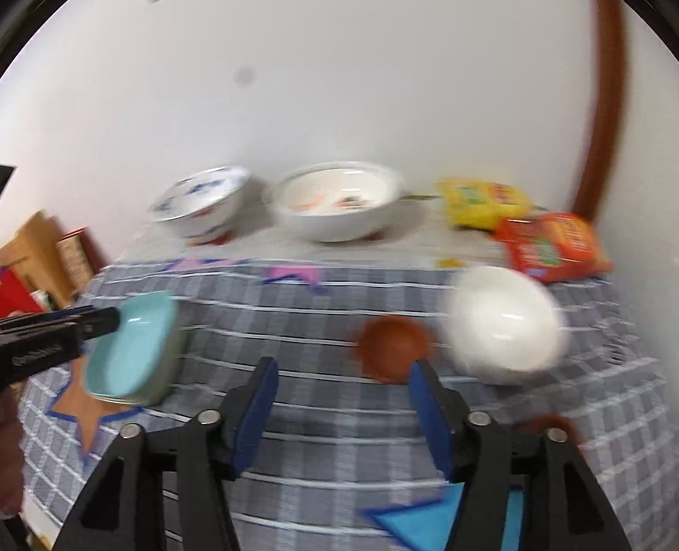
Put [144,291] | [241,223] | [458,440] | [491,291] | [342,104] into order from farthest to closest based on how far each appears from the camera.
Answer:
[241,223] → [342,104] → [144,291] → [491,291] → [458,440]

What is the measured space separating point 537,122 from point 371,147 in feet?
1.109

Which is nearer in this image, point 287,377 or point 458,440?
point 458,440

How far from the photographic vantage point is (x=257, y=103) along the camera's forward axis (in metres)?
0.407

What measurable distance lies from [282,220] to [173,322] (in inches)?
7.52

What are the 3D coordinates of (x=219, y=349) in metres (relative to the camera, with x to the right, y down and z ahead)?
(-0.130, 0.079, 0.275)

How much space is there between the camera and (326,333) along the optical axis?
28.5 centimetres

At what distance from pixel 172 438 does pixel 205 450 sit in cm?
1.4

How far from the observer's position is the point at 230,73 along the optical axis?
0.366 m

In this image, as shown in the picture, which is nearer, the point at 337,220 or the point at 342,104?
the point at 337,220

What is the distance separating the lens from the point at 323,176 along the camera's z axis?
46.7 cm

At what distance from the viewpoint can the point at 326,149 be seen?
1.525 feet

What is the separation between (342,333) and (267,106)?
0.398m

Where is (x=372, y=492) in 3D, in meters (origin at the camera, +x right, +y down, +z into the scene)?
(0.025, 0.165, 0.166)

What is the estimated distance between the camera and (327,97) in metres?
0.402

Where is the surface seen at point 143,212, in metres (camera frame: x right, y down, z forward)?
(-0.473, -0.158, 0.543)

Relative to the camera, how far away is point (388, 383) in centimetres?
21.6

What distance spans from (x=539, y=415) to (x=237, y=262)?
38.4 centimetres

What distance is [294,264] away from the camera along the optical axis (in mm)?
351

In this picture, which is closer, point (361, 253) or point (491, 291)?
point (491, 291)

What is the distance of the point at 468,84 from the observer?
0.361 m

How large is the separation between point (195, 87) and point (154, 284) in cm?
35.8

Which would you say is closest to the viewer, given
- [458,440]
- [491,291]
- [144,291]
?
[458,440]
